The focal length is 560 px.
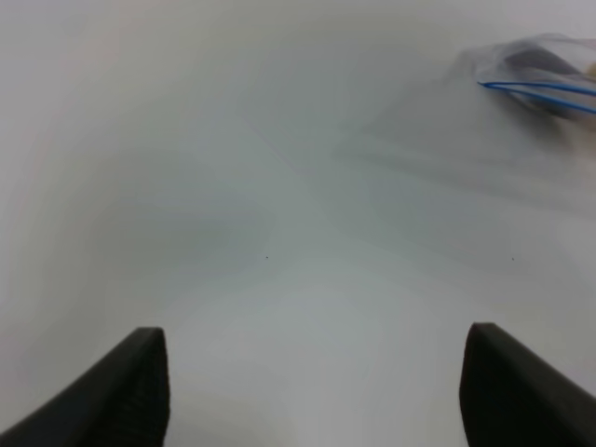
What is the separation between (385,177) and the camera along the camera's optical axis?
1.227 ft

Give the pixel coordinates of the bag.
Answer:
[540, 74]

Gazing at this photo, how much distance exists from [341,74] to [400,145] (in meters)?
0.087

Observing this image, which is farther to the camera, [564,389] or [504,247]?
[504,247]

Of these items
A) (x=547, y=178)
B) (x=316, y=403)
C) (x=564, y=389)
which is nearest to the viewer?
(x=564, y=389)

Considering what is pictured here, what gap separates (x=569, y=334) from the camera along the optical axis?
0.307 metres

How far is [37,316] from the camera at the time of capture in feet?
0.982

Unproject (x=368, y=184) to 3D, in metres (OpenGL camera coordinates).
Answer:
(0.047, 0.023, -0.369)

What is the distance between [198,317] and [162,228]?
0.065 meters

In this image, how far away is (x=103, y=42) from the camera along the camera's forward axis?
0.453 m

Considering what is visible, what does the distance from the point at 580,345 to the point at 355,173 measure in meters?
0.165

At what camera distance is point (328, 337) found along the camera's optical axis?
29.9 cm

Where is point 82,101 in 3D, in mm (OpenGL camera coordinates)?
(-153, 84, -407)

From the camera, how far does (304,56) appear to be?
453 mm

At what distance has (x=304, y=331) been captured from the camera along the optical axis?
0.985 ft

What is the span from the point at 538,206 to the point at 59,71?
0.353 meters

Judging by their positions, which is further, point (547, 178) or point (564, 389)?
point (547, 178)

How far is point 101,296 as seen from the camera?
1.011 ft
